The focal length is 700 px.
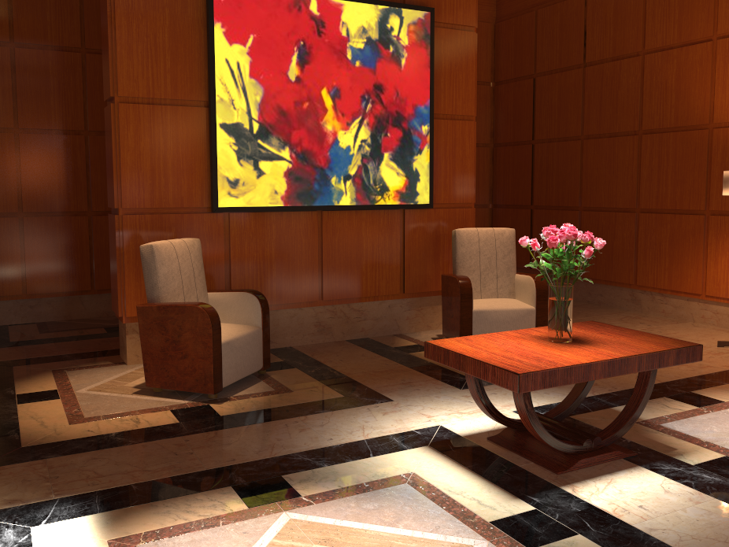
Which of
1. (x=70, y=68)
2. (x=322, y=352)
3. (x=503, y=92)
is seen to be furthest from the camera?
(x=503, y=92)

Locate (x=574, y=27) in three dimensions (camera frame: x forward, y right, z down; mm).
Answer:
(7851, 2376, -2790)

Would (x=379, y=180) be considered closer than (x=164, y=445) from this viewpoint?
No

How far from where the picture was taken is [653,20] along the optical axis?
22.7ft

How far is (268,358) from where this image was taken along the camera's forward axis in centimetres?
495

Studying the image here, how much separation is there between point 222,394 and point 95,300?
3288mm

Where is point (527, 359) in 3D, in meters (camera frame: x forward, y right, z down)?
(3.17, 0.74, 0.39)

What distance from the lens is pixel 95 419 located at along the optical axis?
3983 millimetres

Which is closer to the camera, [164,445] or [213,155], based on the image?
[164,445]

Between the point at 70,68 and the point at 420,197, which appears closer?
the point at 420,197

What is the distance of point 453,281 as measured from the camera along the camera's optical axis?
18.5ft

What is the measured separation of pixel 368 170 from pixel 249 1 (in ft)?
5.31

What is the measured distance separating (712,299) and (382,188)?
3327 millimetres

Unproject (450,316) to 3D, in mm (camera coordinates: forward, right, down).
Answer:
(5766, 710, 350)

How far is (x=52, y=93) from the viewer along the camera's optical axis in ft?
22.0

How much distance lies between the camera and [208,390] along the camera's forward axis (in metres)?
4.32

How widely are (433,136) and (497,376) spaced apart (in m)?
3.50

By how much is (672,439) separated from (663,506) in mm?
853

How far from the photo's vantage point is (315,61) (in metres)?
5.54

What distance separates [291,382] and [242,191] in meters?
1.58

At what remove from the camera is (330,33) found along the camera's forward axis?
220 inches

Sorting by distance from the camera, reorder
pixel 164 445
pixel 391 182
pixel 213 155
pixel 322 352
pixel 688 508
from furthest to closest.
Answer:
pixel 391 182, pixel 322 352, pixel 213 155, pixel 164 445, pixel 688 508

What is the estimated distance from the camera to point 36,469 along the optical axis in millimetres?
3283
